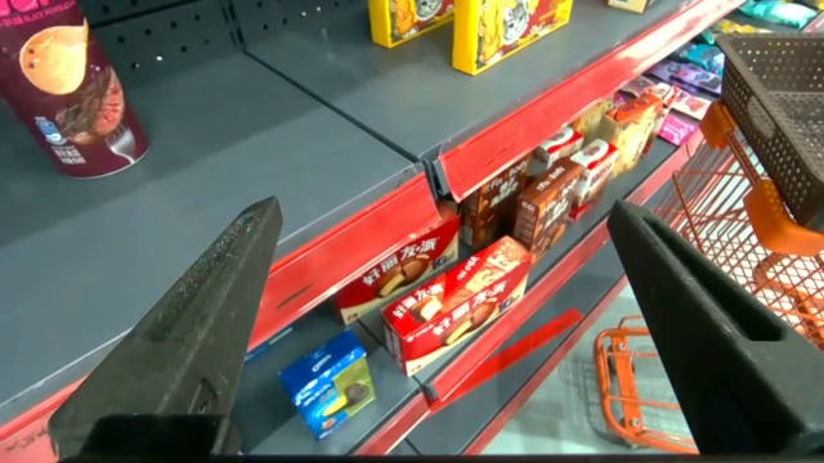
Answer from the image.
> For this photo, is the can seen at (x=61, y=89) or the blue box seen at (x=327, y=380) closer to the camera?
can
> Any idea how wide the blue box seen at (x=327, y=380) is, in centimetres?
9.0
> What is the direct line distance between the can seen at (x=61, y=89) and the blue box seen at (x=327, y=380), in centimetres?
35.9
